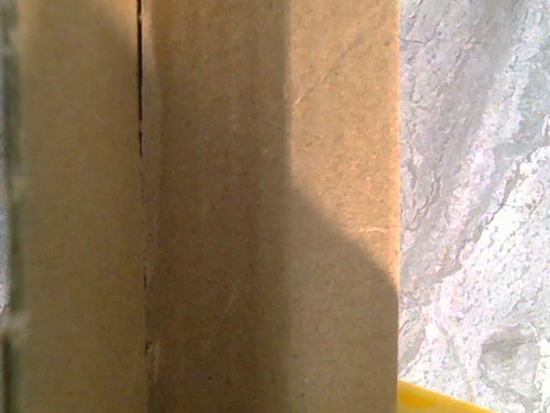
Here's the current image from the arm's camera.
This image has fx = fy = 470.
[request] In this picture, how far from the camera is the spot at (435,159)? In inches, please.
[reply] Around 8.5 in
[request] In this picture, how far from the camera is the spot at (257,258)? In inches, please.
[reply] Around 2.5 in
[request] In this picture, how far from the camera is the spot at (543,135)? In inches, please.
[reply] Around 8.6 in
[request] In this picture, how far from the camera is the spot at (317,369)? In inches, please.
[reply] Around 2.5 in
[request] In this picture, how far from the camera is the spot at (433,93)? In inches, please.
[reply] Around 8.5 in
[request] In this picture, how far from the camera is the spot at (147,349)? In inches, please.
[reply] Around 2.7 in
